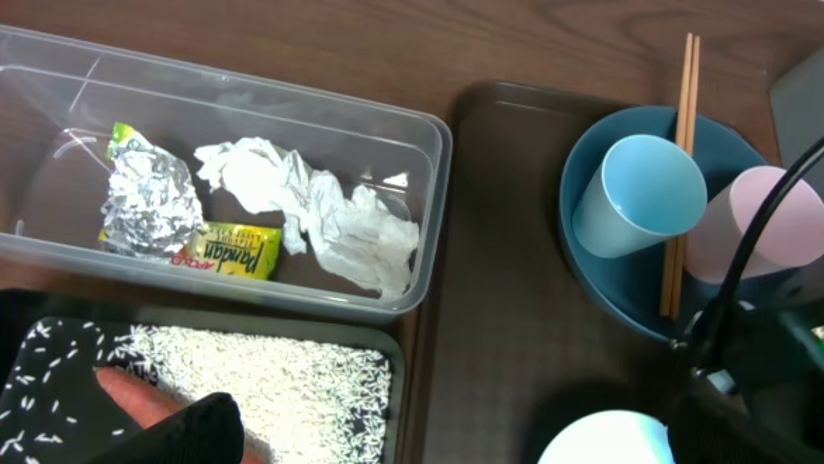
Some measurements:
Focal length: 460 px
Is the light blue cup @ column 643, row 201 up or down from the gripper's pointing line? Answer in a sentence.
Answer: In the gripper's frame, the vertical direction toward the light blue cup @ column 643, row 201 is down.
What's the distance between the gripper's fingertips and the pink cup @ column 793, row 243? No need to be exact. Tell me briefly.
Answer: 33 cm in a straight line.
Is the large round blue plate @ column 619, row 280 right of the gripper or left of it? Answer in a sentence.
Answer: Pretty sure it's right.
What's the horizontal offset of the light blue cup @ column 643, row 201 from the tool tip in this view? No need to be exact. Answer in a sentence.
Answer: My estimate is 15 cm right.
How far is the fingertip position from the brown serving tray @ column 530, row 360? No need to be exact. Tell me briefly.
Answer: Around 26 cm, I'd say.
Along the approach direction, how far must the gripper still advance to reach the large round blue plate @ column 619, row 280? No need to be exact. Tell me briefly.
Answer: Approx. 26 cm.
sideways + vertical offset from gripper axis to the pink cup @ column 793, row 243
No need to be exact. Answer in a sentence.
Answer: Aligning the claw with the pink cup @ column 793, row 243 in the gripper's frame takes 24 cm right and 6 cm down.
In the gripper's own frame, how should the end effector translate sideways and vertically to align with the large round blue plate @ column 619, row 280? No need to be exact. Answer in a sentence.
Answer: It's 14 cm right and 11 cm down in the gripper's frame.
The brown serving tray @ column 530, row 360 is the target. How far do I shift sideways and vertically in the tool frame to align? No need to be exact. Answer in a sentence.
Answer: In the end effector's frame, pointing the fingers straight at the brown serving tray @ column 530, row 360 calls for a shift of 6 cm right and 15 cm down.
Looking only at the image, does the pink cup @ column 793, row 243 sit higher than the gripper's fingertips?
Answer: Yes.
